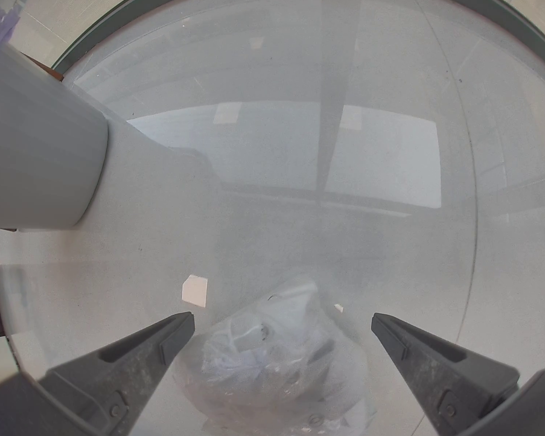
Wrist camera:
Operator: How much farther off is point (130, 284) than point (286, 225), in cm?
Robot: 2.5 cm
Operator: How much farther off is point (257, 63) than point (347, 270), in cm?
Robot: 3.2 cm
Operator: How much farther off is point (201, 240) than point (362, 311), in cm?
Robot: 2.7 cm
Operator: What depth does the camera see point (176, 146) at, in cm?
Robot: 14.2 cm
Operator: Between point (201, 240) and point (362, 311), what's the distance, in cm?
Robot: 11.6 cm
